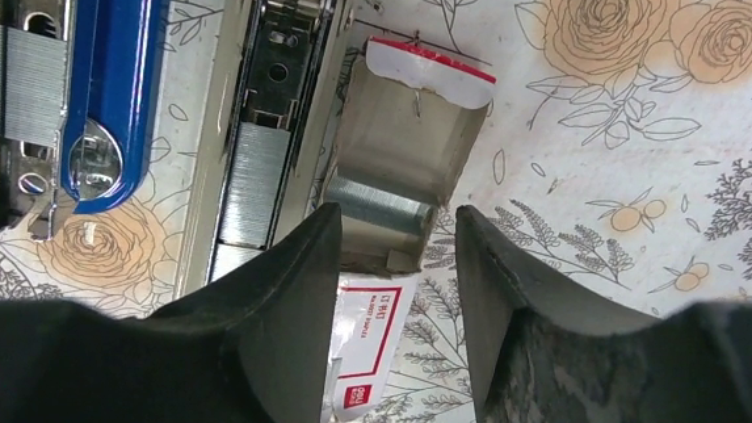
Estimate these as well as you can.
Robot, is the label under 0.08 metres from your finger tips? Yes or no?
Yes

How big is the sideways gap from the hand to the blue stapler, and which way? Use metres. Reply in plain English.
The TCP must translate sideways to align with the blue stapler, by 0.067 metres to the left.

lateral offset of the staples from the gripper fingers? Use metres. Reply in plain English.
The lateral offset of the staples from the gripper fingertips is 0.006 metres to the left.

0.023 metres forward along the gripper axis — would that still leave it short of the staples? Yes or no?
No

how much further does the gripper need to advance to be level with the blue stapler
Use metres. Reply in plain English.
The fingertips would come level with the blue stapler after a forward move of 0.022 metres.

